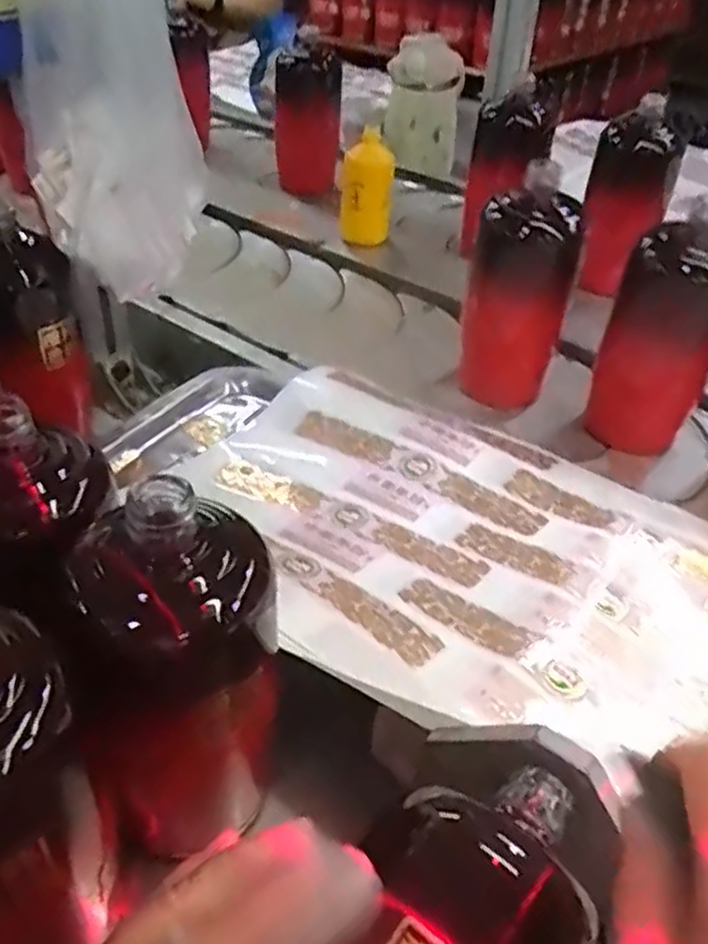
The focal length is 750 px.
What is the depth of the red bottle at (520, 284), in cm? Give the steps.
Edges: (547, 158), (491, 409)
Actual span ≈ 21.2 cm
Apparent span = √((547 − 491)² + (409 − 158)²) = 257 px
Distance = focal length × actual span ÷ apparent span = 750 × 21.2 ÷ 257 = 61.9 cm
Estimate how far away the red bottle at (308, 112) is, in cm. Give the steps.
Edges: (309, 43), (306, 199)
Actual span ≈ 20.4 cm
Apparent span = √((309 − 306)² + (199 − 43)²) = 156 px
Distance = focal length × actual span ÷ apparent span = 750 × 20.4 ÷ 156 = 98.1 cm
